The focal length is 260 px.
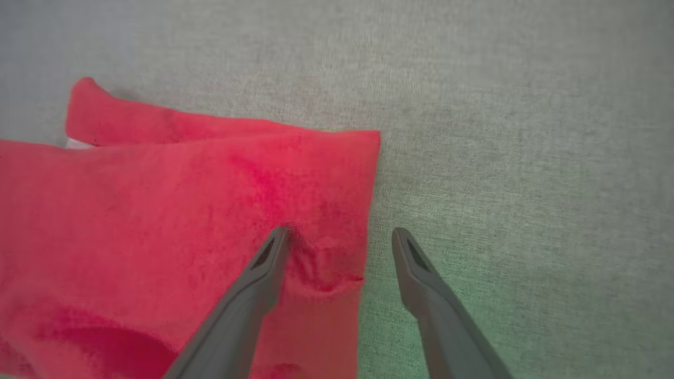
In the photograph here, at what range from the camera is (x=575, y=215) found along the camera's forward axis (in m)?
0.121

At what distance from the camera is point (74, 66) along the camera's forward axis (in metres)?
0.197

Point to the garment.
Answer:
[185,200]

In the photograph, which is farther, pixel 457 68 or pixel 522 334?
pixel 457 68

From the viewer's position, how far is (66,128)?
150 mm

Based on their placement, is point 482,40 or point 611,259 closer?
point 611,259

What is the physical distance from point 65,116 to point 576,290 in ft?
1.096

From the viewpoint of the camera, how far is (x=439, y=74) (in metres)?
0.147

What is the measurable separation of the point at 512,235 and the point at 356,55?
0.430 feet

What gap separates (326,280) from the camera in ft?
0.372

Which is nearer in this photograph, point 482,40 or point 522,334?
point 522,334

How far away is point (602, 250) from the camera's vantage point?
0.380 ft

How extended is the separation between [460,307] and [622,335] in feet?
0.347

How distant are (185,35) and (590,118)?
0.262 m

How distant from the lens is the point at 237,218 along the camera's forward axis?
0.120 m

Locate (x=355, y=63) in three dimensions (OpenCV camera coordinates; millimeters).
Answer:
(12, -76, 156)

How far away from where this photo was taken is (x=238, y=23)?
180 millimetres

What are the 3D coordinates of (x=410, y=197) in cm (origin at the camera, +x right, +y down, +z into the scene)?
(3.8, 0.4, 13.2)
